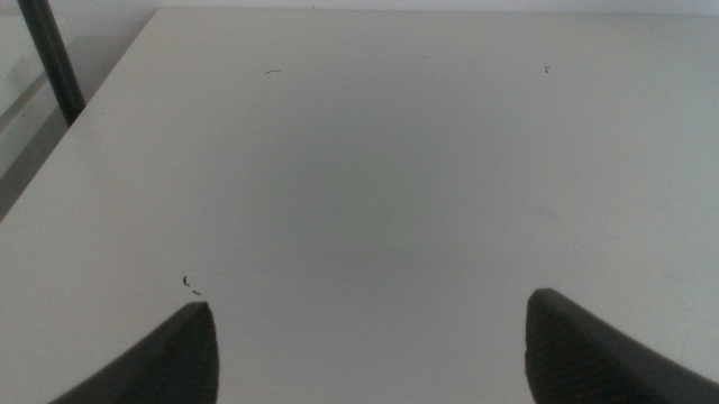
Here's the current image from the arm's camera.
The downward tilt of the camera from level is 40 degrees.
